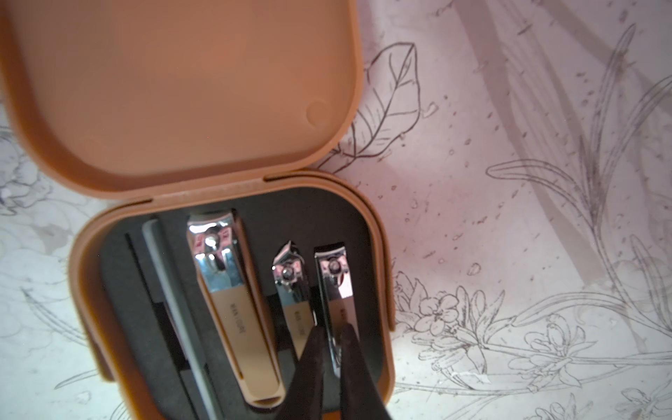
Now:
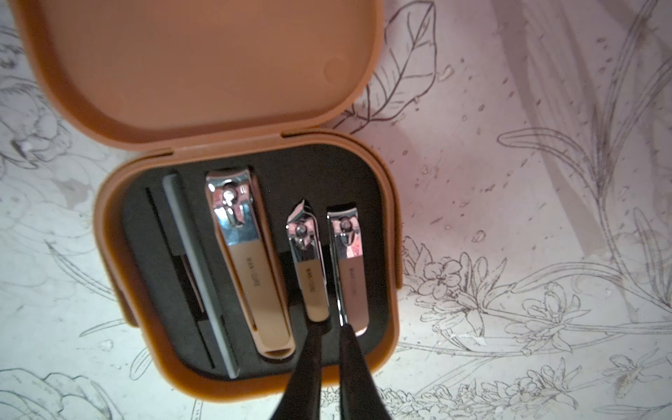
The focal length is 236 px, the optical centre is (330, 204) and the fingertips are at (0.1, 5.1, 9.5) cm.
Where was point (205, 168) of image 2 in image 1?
[187, 213]
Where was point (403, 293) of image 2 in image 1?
[399, 331]
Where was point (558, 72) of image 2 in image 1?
[541, 106]
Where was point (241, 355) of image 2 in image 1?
[227, 406]
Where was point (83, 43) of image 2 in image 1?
[63, 90]
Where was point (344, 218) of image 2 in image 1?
[333, 259]
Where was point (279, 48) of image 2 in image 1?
[260, 89]
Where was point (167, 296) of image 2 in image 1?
[147, 346]
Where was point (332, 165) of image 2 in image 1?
[317, 206]
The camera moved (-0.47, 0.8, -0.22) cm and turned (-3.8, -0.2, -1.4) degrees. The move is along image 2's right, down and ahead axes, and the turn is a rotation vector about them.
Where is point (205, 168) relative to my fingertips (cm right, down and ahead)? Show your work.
In image 1: (187, 213)
Lens distortion: small, but non-square pixels can throw off triangulation
Estimated depth ≈ 8.4 cm
Right of the camera = (x − centre x) × depth ÷ focal length = (205 − 330) × 8.4 ÷ 236 = -4.4 cm
Down from the camera = (y − centre y) × depth ÷ focal length = (168 − 204) × 8.4 ÷ 236 = -1.3 cm
From the fingertips = (right, down, depth) − fingertips = (-4.4, -1.3, 8.4) − (0.1, 5.1, 9.5) = (-4.5, -6.4, -1.1) cm
If I closed now, would that point be between the fingertips? no
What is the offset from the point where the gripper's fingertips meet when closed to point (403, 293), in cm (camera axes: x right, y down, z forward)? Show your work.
In image 1: (399, 331)
Lens distortion: small, but non-square pixels can throw off triangulation
Estimated depth ≈ 12.0 cm
Right of the camera ≈ 3.7 cm
Down from the camera ≈ 4.2 cm
From the fingertips = (right, down, depth) − fingertips = (3.7, 4.2, 12.0) − (0.1, 5.1, 9.5) = (3.6, -0.9, 2.5) cm
If I closed now, would that point be between the fingertips? no
